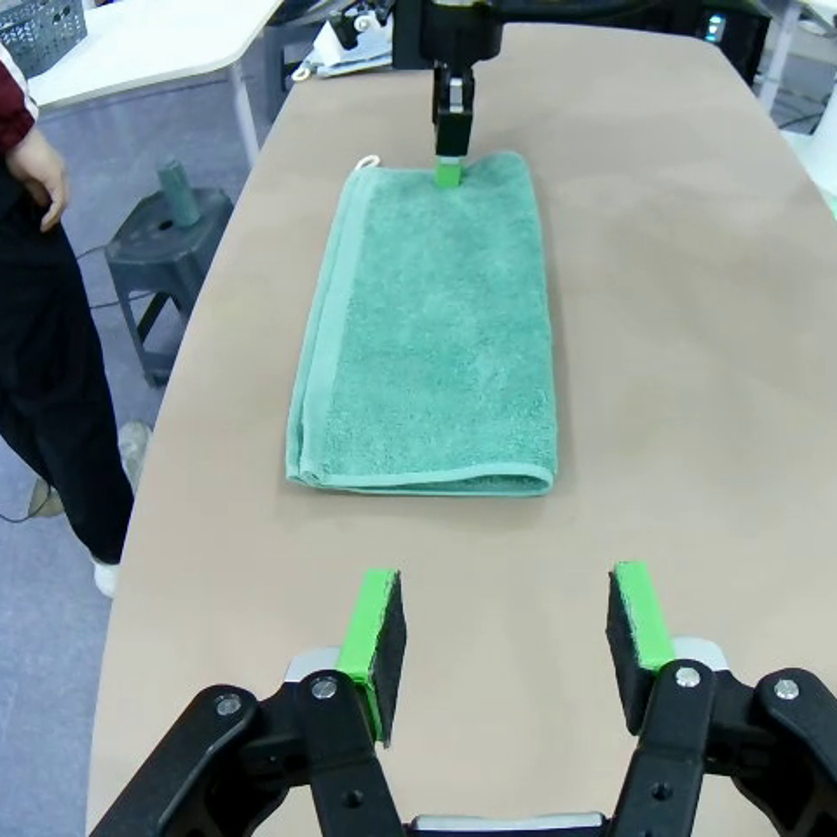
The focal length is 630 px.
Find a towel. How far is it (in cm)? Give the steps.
Location: (429, 333)
Endpoints: (307, 324), (551, 324)
Apparent size = 551 - 307 = 244 px
Physical size ≈ 18.0 cm
Depth = focal length × physical size / apparent size = 630 × 18.0 / 244 = 46.5 cm
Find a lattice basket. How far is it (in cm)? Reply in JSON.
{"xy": [35, 27], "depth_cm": 76.0}
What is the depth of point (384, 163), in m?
0.58
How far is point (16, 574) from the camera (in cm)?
118.8
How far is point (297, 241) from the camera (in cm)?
51.1
